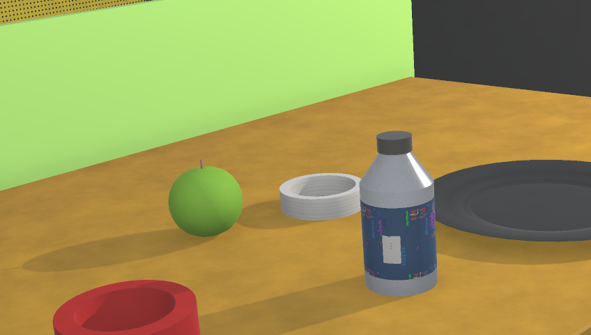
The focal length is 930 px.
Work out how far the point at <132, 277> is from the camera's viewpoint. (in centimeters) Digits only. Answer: 88.0
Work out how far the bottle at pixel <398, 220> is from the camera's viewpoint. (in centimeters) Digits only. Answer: 77.3
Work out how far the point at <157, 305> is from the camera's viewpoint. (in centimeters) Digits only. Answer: 73.2
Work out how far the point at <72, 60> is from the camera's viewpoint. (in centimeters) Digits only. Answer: 123.6
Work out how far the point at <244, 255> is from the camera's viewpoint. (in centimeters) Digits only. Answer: 91.3
